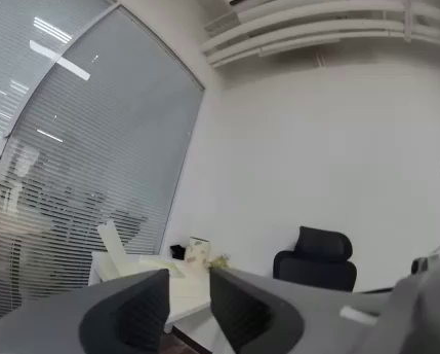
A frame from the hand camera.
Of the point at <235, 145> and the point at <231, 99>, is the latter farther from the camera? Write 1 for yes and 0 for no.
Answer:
1
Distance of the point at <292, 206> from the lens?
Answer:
1.00 m
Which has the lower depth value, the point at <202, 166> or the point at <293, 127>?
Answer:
the point at <293, 127>
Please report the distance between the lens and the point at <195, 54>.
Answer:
1.38 m
